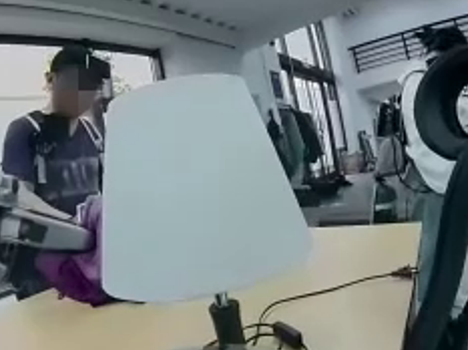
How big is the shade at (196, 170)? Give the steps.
Physical size ≈ 16.9 cm
Edge pixels: (186, 78), (210, 298)
Apparent size = √((210 − 186)² + (298 − 78)²) = 221 px
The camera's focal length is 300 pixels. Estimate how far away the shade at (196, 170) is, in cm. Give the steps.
Depth = focal length × physical size ÷ apparent size = 300 × 16.9 ÷ 221 = 22.9 cm
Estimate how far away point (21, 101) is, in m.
2.294
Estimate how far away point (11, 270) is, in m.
0.302
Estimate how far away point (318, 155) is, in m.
4.397
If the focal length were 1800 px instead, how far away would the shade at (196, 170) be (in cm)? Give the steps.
Depth = focal length × physical size ÷ apparent size = 1800 × 16.9 ÷ 221 = 137.6 cm
